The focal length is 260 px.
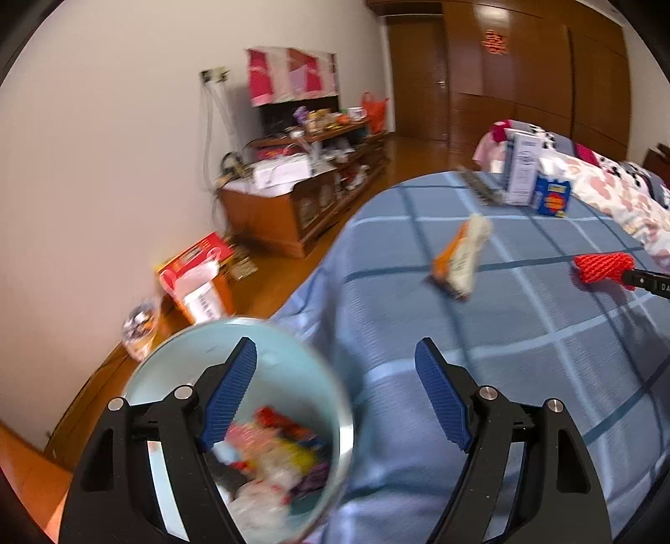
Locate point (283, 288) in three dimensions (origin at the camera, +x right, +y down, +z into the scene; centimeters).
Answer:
(-23.9, 5.7, 117.3)

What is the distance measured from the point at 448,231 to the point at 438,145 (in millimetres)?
3623

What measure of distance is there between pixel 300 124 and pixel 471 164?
7.136 ft

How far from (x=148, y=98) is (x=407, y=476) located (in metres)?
1.41

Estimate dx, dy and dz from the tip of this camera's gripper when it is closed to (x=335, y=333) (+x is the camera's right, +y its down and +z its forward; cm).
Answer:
(0.0, 2.0, 11.1)

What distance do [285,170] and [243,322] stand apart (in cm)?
93.4

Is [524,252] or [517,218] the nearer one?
[524,252]

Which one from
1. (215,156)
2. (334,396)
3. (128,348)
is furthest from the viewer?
(215,156)

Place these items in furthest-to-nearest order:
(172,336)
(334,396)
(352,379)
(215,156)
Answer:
(215,156), (172,336), (352,379), (334,396)

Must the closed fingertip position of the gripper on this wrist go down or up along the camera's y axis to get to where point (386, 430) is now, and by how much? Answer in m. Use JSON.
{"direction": "down", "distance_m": 0.073}

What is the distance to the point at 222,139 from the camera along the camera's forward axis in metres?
1.17

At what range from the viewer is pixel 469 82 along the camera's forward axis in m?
2.15

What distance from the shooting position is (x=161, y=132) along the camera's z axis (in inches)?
33.54

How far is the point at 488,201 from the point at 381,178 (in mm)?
1891

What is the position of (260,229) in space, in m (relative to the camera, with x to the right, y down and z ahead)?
(-0.391, -0.242, 1.295)

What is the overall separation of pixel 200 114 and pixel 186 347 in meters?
1.29

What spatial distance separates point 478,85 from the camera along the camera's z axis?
2.11 meters

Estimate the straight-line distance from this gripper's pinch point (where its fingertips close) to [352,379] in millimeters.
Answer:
89

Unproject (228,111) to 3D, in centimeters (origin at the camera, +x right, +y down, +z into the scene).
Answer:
(-58.7, -89.6, 111.1)

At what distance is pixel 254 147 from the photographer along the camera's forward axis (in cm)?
136.0

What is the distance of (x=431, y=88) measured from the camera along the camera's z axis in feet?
9.18

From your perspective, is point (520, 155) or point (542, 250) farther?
point (520, 155)

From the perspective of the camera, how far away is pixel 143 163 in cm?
82.9

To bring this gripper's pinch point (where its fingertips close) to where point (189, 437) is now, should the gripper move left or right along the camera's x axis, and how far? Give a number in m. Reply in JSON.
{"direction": "left", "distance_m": 0.039}

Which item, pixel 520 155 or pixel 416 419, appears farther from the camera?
pixel 520 155

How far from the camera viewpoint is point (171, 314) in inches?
41.30

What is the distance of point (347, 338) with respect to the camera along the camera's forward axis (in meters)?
0.21
